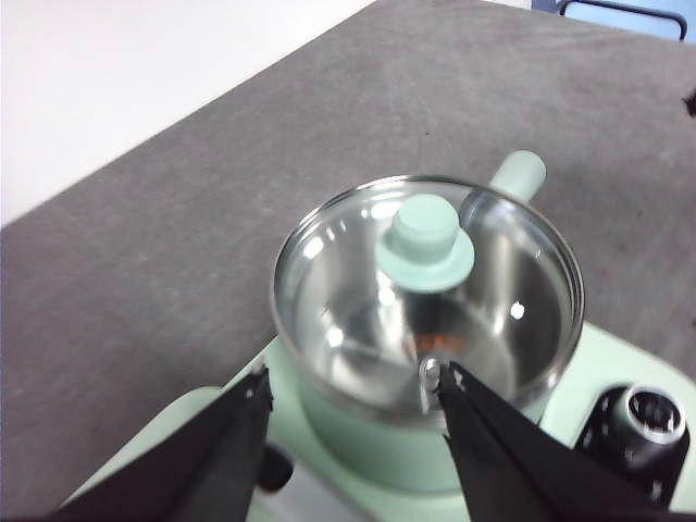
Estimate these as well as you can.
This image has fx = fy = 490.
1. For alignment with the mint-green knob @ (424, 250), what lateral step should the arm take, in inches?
To be in line with the mint-green knob @ (424, 250), the fingertips should slide 1.2 inches right.
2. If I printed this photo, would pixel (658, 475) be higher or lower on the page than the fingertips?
Pixel (658, 475) is lower in the photo.
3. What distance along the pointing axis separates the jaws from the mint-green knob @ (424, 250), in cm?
For the fingertips to be even with the mint-green knob @ (424, 250), the arm must advance 10.9 centimetres.
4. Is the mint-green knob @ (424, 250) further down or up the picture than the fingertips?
The mint-green knob @ (424, 250) is further up in the picture.
